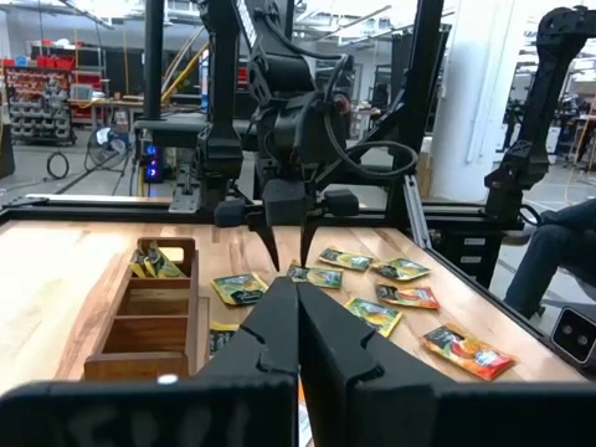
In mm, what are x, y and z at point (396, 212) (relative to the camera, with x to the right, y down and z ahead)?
(183, -20, 776)

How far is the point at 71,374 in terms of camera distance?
339 mm

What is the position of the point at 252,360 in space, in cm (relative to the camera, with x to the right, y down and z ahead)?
(-0.7, 2.2, 6.3)

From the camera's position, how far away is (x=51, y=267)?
0.511 meters

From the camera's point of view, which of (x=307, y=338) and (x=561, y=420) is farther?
(x=307, y=338)

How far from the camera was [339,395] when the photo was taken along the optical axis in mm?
66

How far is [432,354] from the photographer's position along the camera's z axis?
1.381 feet

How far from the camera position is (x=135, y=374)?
27.6cm

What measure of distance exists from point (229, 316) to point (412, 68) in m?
0.503

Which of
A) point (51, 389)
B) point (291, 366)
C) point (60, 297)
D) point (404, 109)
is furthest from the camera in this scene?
point (404, 109)

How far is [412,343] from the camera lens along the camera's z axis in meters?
0.434

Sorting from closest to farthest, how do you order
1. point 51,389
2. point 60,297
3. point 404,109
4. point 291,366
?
point 51,389 → point 291,366 → point 60,297 → point 404,109

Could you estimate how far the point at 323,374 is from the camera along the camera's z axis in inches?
2.98

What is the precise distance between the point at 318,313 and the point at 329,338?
11 mm

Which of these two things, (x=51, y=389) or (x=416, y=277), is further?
(x=416, y=277)

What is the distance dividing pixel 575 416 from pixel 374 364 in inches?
1.14

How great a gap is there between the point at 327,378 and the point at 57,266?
0.549m

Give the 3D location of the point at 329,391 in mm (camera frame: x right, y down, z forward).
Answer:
(5, 30, 72)

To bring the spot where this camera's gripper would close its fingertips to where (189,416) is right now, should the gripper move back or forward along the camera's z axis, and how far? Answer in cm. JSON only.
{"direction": "back", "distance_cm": 7.4}

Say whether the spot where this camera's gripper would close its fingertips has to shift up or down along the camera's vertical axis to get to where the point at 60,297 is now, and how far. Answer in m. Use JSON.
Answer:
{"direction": "down", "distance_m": 0.067}

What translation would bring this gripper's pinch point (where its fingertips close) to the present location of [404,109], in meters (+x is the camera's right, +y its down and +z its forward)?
(0.179, -0.214, 0.593)

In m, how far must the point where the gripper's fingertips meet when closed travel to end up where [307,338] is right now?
0.025

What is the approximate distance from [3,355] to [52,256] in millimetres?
215

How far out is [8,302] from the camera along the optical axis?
0.426 metres

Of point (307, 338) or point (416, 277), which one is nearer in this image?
point (307, 338)

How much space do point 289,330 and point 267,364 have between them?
1.4cm

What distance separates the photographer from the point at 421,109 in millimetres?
702
